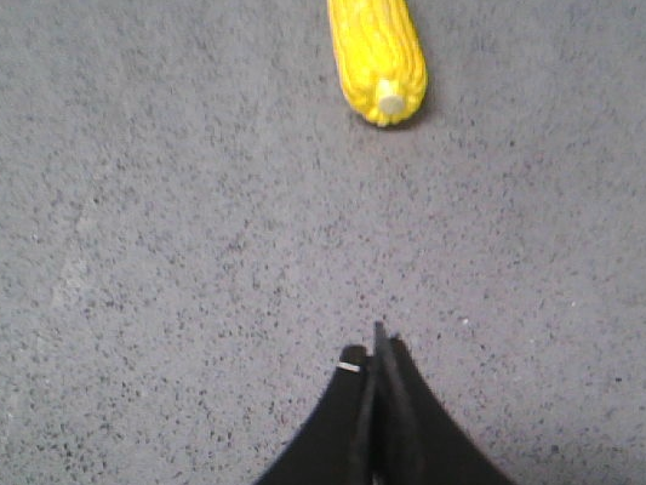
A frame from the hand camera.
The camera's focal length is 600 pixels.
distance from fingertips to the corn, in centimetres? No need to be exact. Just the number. 25
